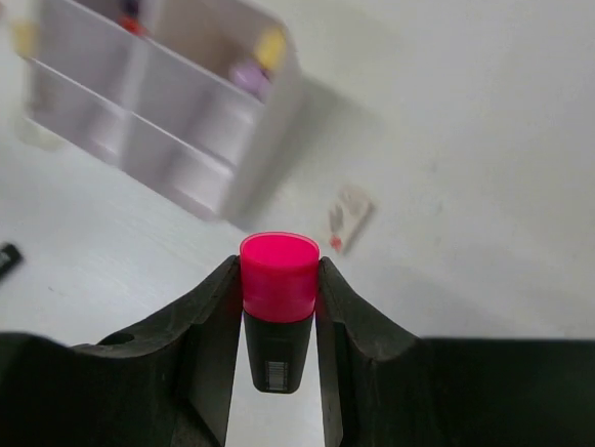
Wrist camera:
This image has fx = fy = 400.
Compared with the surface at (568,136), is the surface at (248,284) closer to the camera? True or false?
true

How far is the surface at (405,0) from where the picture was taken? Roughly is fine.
35 cm

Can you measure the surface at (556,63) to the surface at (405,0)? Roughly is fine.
14 cm

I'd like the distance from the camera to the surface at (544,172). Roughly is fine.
34 cm

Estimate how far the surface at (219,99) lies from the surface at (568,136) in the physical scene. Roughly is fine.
31 cm

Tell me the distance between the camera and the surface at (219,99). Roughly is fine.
37 cm

